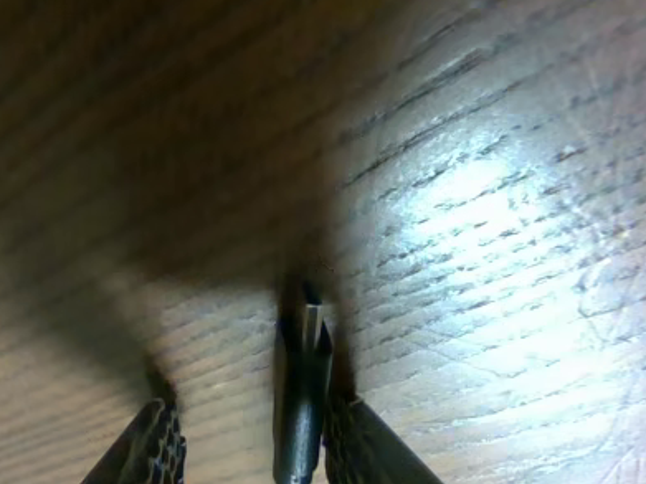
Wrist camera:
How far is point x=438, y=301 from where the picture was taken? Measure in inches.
3.2 in.
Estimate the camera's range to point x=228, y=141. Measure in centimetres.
6.3 cm.
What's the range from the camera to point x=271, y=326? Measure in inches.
3.2 in.
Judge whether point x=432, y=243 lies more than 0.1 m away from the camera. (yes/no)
No.
